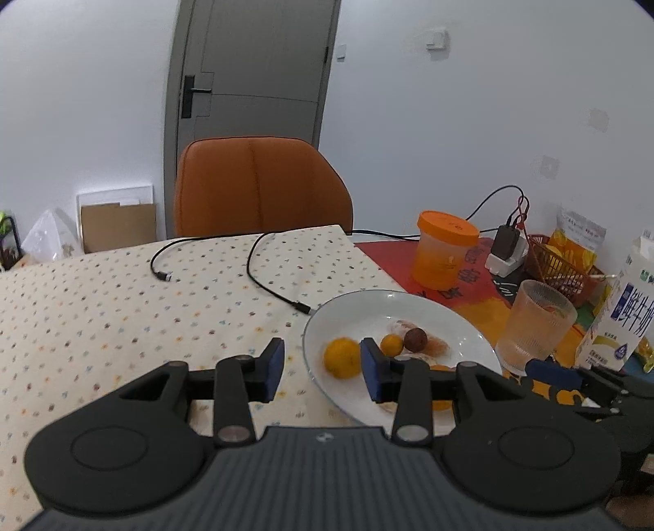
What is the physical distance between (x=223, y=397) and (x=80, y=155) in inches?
66.71

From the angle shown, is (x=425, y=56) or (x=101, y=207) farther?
(x=101, y=207)

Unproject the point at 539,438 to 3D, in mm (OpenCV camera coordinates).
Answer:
(49, 38, 48)

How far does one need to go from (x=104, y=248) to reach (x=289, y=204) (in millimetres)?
1233

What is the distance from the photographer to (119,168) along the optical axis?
123.5cm

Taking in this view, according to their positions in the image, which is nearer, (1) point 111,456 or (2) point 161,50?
(1) point 111,456

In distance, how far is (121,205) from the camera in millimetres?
1270

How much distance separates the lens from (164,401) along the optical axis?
0.224 ft

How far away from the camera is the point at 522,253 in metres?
0.55

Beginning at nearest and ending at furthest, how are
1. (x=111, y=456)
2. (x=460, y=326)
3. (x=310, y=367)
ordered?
(x=111, y=456)
(x=310, y=367)
(x=460, y=326)

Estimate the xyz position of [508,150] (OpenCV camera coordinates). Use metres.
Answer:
(0.518, -0.343, 0.689)

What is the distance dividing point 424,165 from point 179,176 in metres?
0.83

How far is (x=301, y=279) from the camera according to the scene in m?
0.41

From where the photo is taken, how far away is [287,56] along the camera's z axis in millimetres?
1318

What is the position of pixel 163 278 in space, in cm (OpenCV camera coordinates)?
(-21.5, 0.8, 36.7)

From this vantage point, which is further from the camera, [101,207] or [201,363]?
[101,207]

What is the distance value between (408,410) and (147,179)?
167.3cm

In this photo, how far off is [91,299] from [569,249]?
897mm

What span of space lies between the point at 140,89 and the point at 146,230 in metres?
0.74

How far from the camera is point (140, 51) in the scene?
3.200 feet

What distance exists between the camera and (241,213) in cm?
63.2

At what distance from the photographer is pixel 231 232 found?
0.60 m

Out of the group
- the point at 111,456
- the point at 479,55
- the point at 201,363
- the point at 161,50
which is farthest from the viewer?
the point at 161,50
